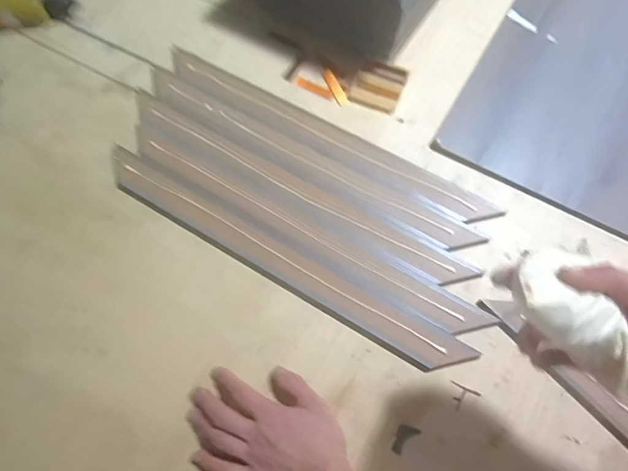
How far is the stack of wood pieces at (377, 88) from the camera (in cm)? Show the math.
Edges: (351, 78), (401, 96)
Real size ≈ 7.4 cm
Apparent size = √((401 − 351)² + (96 − 78)²) = 53 px
Focal length ≈ 440 px
Depth = focal length × real size ÷ apparent size = 440 × 7.4 ÷ 53 = 61.4 cm
